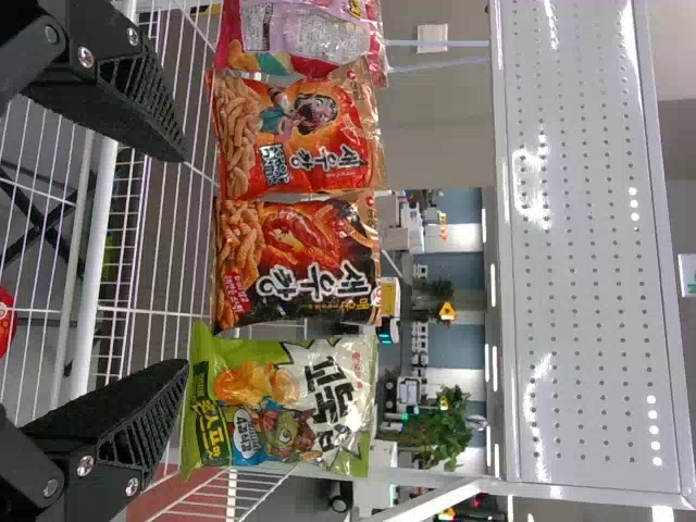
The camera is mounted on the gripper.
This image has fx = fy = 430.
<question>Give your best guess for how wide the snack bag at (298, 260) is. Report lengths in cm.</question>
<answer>~13.8 cm.</answer>
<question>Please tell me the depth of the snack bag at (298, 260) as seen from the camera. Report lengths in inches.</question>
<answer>~20.0 in.</answer>
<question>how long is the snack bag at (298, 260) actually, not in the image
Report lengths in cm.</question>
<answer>~19.8 cm.</answer>
